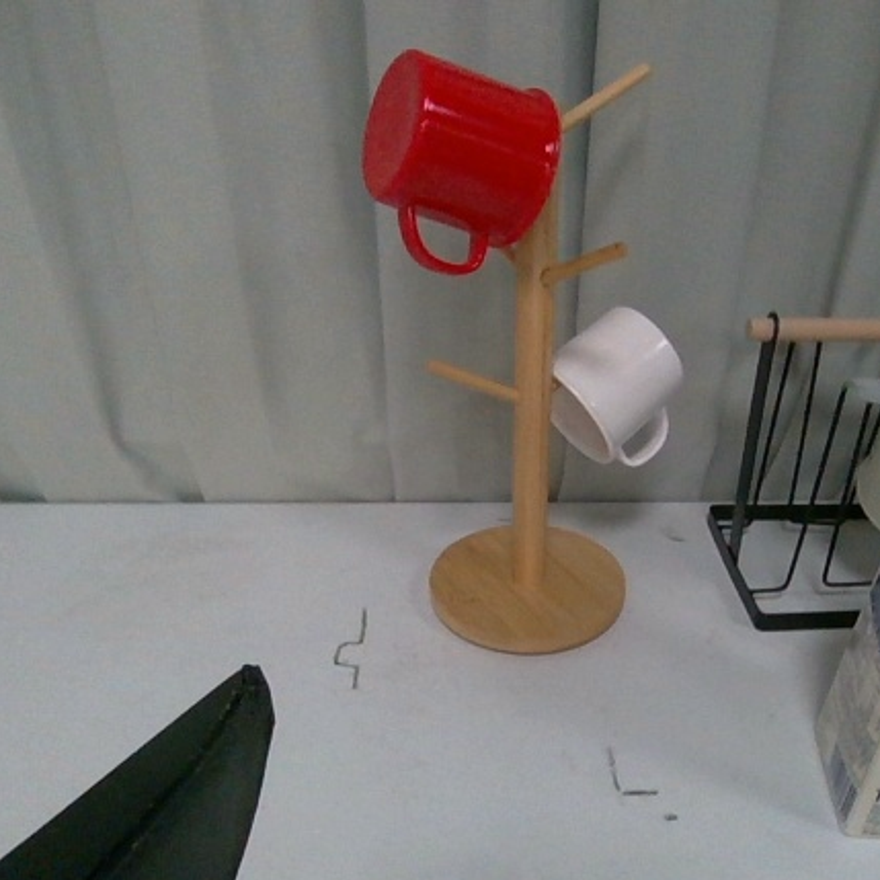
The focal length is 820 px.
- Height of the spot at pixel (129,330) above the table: 0.15 metres
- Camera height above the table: 0.33 metres
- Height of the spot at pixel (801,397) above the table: 0.10 metres
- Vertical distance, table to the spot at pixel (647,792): 0.00 metres
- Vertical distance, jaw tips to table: 0.25 metres
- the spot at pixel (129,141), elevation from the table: 0.27 metres
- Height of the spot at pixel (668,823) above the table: 0.00 metres
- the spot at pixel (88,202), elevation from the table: 0.23 metres
